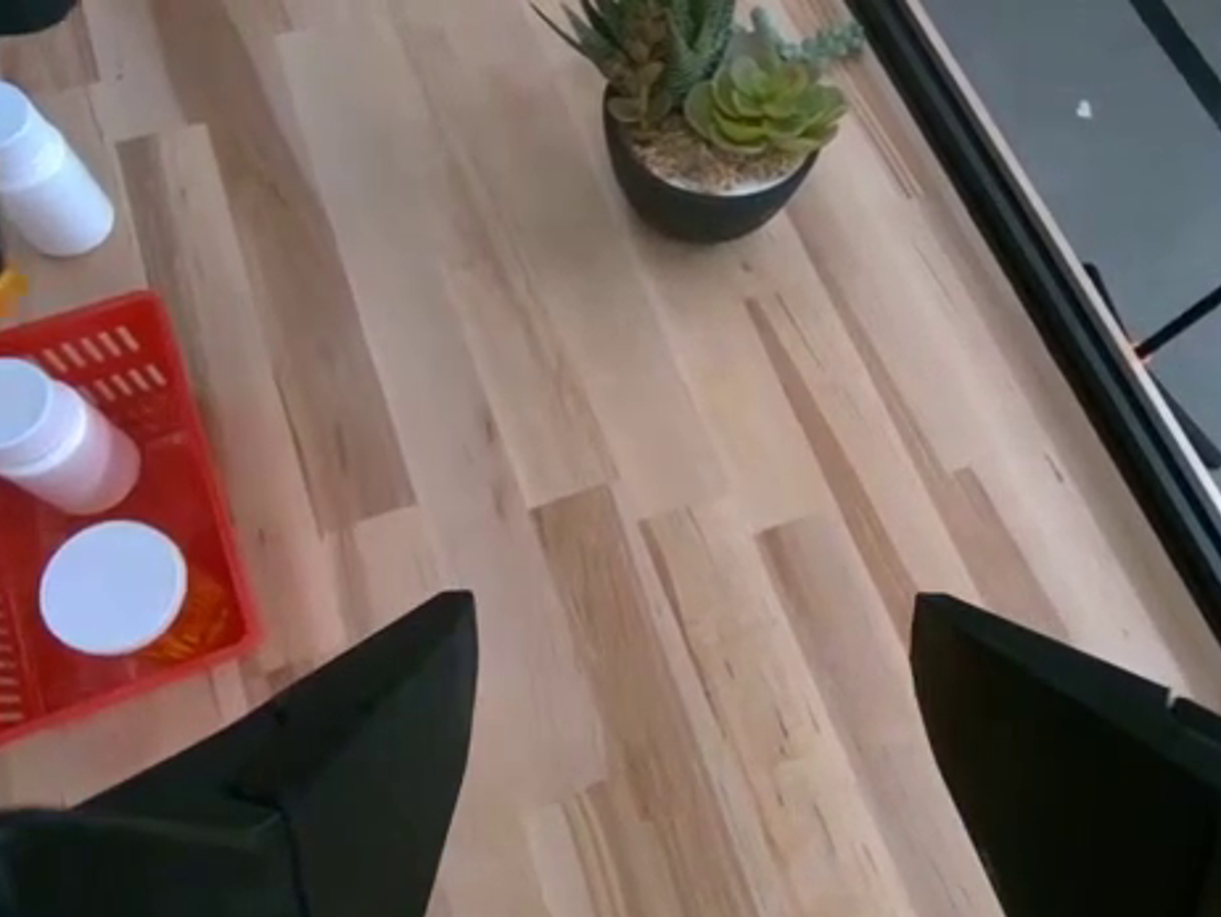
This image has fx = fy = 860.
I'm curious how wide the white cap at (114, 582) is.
The white cap at (114, 582): about 47 mm.
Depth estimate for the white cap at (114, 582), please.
I'd say 287 mm.
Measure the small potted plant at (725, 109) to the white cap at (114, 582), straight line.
Close to 301 mm.
